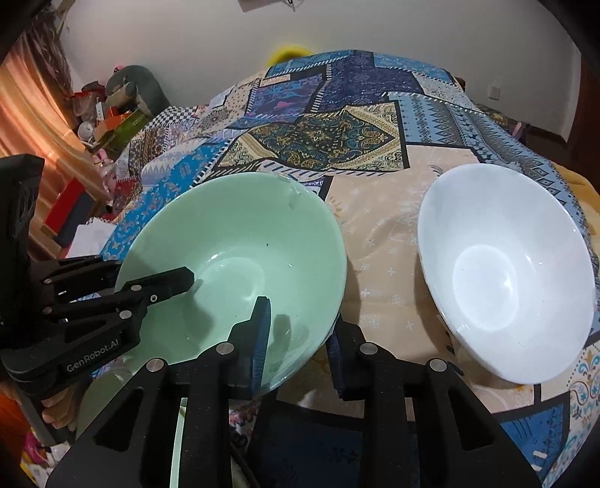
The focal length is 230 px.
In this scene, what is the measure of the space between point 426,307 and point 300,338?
0.079 m

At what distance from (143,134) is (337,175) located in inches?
34.48

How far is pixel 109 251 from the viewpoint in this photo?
27.1cm

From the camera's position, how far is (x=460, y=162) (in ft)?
0.657

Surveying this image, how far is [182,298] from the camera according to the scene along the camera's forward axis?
15.4 cm

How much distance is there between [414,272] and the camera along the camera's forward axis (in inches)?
5.37

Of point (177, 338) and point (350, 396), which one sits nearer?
point (350, 396)

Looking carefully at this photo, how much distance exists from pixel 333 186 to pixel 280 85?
0.464 m

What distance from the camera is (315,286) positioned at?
12.3 centimetres

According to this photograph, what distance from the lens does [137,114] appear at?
1059mm

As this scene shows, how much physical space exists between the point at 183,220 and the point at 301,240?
87 millimetres

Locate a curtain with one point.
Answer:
(34, 113)

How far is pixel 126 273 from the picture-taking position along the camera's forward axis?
0.416 ft

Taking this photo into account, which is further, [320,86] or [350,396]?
[320,86]

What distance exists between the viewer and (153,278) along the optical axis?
0.424ft

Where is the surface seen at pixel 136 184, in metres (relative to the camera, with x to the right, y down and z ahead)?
(-0.603, -0.247, 0.716)

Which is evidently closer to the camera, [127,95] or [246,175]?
[246,175]

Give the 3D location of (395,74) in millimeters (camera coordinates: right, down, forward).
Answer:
(205, -353, 334)
